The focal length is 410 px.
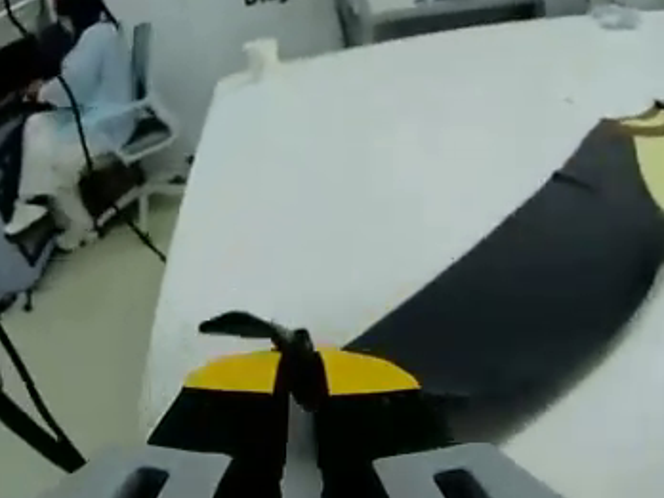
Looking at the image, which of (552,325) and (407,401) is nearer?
(407,401)

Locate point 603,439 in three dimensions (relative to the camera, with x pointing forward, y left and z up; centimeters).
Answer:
(14.5, -12.7, -9.8)

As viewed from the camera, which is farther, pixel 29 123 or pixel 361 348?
pixel 29 123

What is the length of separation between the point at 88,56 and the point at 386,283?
174.7 centimetres

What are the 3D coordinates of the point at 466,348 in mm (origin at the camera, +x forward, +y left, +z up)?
(207, -72, -56)

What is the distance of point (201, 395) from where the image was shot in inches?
3.32

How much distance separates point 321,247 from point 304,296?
0.053 m

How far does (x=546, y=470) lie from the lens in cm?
14.5

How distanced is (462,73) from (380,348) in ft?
1.769

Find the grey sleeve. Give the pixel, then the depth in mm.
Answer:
(531, 273), 236 mm

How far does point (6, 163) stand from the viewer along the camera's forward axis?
1.352 m

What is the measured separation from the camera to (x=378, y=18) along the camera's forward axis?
1.781m

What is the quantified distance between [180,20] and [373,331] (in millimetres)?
2275

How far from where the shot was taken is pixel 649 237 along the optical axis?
0.225m

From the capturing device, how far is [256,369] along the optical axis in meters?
0.101

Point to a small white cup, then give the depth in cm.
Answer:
(258, 62), 72.8 cm

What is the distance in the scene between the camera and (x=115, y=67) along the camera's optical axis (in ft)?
4.741

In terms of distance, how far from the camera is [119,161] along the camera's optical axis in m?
1.712

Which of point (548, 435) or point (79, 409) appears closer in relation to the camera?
point (548, 435)
